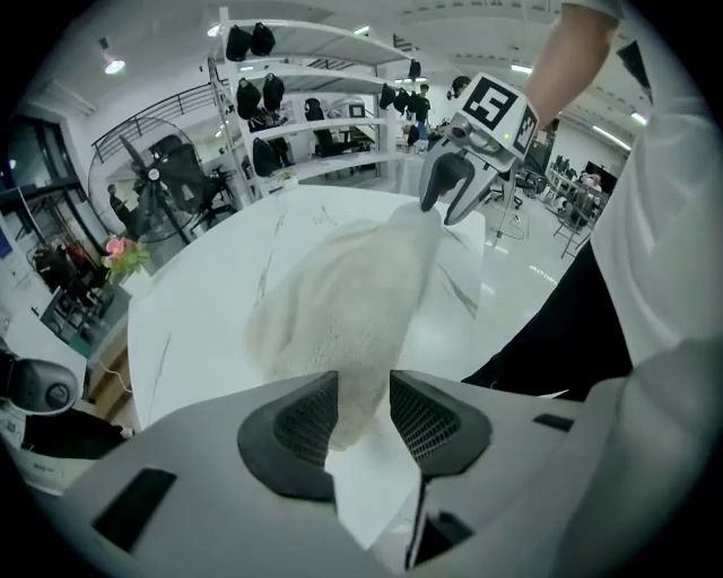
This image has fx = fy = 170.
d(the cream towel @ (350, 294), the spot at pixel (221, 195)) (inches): 93.0
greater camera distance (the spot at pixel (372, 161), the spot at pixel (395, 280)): spot at pixel (372, 161)
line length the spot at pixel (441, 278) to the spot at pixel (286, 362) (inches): 8.4
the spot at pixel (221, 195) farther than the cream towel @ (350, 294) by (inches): 51.7
